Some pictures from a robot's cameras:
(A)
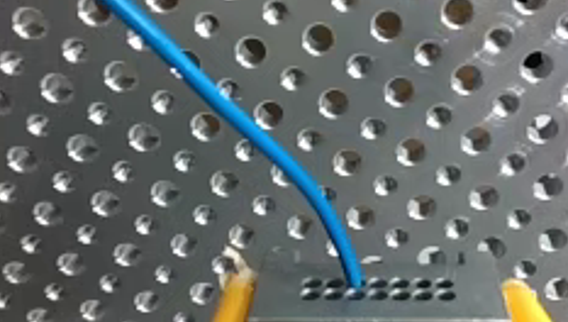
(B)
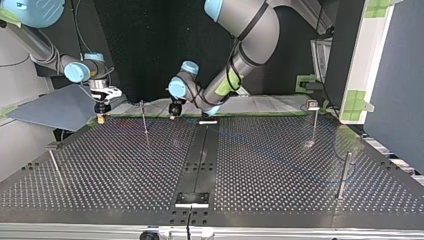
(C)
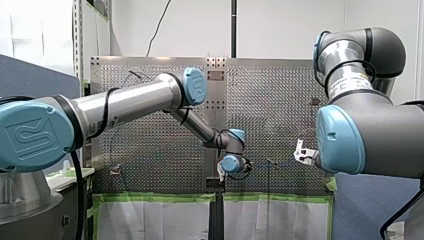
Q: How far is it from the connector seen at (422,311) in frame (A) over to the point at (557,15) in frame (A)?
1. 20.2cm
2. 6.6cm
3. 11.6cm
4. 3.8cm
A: 3
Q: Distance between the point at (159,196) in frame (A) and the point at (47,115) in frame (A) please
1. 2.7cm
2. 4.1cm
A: 2
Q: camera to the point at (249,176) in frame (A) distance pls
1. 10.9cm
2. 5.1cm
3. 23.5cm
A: 3
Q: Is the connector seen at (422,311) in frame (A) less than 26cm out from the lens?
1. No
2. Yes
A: 2
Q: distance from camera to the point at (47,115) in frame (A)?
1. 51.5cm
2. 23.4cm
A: 2
